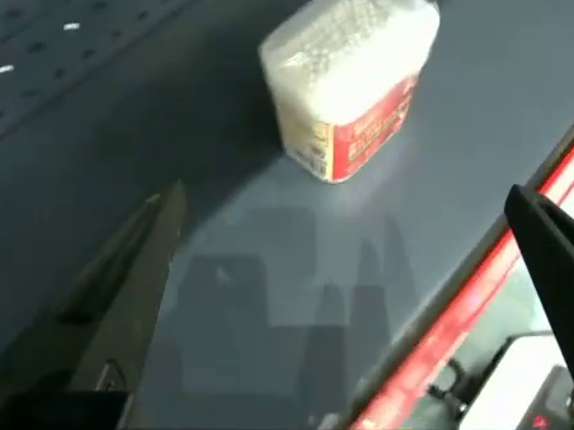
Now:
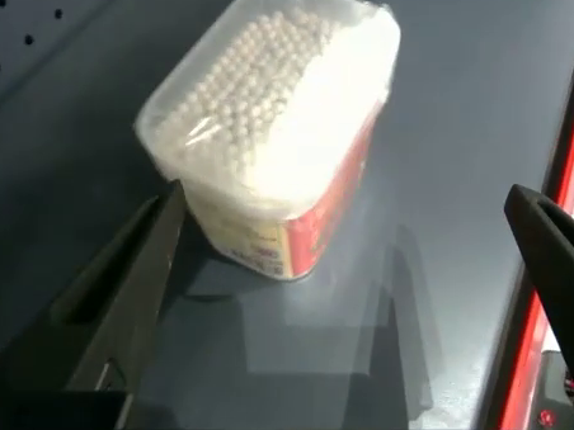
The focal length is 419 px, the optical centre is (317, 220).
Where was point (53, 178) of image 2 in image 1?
[188, 81]
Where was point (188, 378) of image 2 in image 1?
[249, 225]
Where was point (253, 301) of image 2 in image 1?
[302, 189]
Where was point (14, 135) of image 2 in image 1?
[168, 46]
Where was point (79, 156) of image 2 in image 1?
[207, 70]
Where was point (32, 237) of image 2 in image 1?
[167, 118]
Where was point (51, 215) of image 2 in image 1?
[182, 106]
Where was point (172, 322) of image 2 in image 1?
[246, 190]
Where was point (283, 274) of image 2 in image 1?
[326, 175]
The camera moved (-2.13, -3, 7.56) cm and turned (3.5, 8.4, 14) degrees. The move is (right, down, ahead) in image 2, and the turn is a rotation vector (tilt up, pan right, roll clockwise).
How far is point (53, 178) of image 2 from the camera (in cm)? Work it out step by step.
Same point in image 1: (188, 81)
Lens distortion: small
With the camera's turn undone = (188, 81) rotated by (-3.5, -8.4, -14) degrees = (91, 145)
Shift in x = 91 − 53 = 38 px
Pixels from centre = 91 − 317 = -226 px
Depth = (focal length × move right − pixels from centre × move ahead) ÷ shift = (419 × (-2.13) − (-226) × 7.56) ÷ 38 = (-892.47 − (-1708.56)) ÷ 38 = 816.09 ÷ 38 = 21.5 cm
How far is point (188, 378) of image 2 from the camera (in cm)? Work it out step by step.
Same point in image 1: (249, 225)
Lens distortion: small
With the camera's turn undone = (249, 225) rotated by (-3.5, -8.4, -14) degrees = (191, 276)
Shift in y = 276 − 378 = -102 px
Pixels from centre = 276 − 220 = 56 px
Depth = (focal length × move down − pixels from centre × move ahead) ÷ shift = (419 × (-3) − 56 × 7.56) ÷ (-102) = (-1257 − 423.36) ÷ (-102) = -1680.36 ÷ (-102) = 16.5 cm
